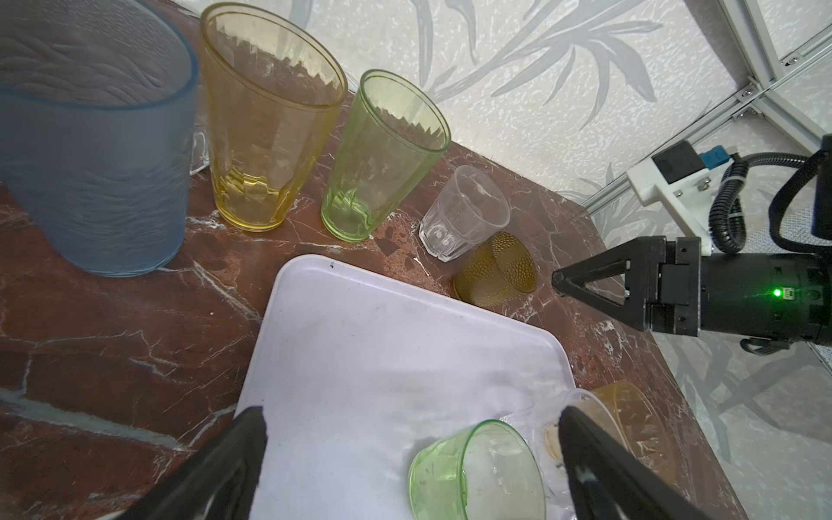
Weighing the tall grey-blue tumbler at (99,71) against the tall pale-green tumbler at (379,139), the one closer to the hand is the tall pale-green tumbler.
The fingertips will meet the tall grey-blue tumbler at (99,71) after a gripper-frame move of 17.0 cm to the left, 10.1 cm up and 12.1 cm forward.
